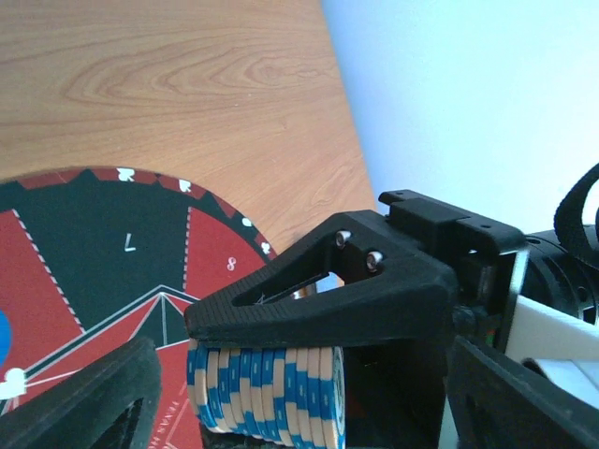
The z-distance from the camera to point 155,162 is 312mm.
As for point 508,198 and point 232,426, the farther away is point 508,198.
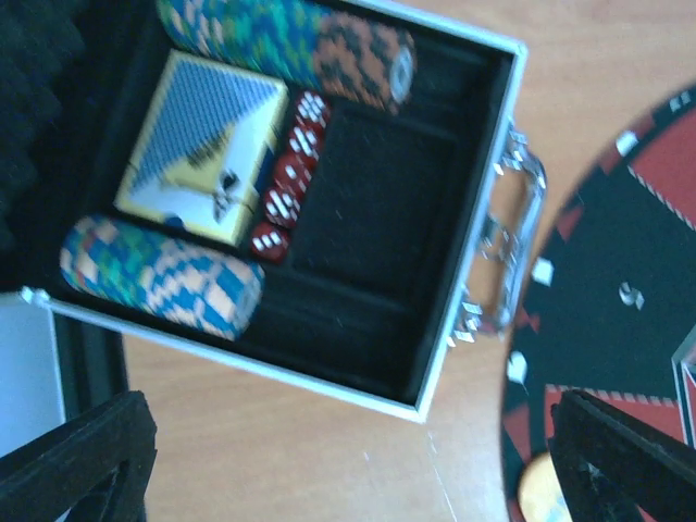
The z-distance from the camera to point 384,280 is 241mm.
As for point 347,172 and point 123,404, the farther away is point 347,172.
